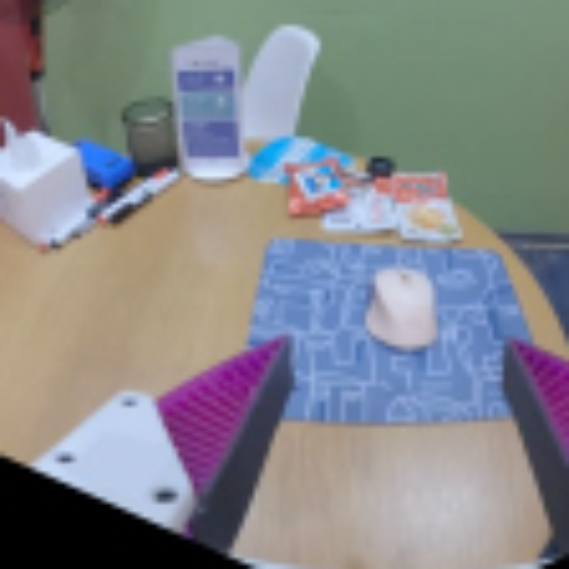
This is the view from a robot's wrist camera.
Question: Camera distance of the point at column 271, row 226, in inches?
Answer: 23.3 inches

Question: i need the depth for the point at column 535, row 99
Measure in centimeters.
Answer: 121.9 centimeters

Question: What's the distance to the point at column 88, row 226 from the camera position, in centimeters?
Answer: 58.1 centimeters

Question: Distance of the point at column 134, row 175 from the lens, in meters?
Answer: 0.676 meters

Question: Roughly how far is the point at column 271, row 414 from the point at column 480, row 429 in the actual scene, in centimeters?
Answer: 30.7 centimeters

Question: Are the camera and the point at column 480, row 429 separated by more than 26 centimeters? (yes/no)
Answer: yes

